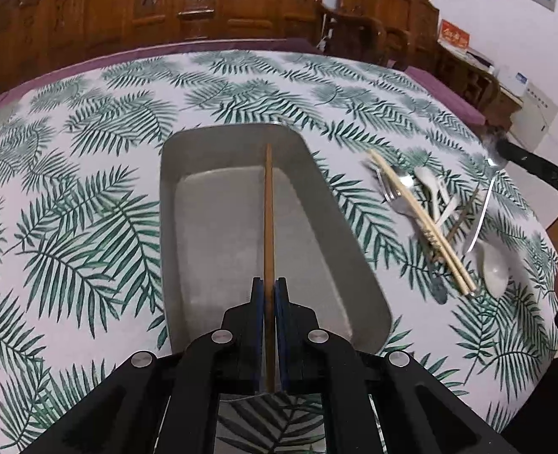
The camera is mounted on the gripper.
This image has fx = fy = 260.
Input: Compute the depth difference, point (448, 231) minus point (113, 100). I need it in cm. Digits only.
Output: -7
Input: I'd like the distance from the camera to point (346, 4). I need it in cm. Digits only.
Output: 94
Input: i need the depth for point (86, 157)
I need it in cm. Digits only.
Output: 25
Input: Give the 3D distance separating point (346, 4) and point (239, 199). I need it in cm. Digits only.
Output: 138
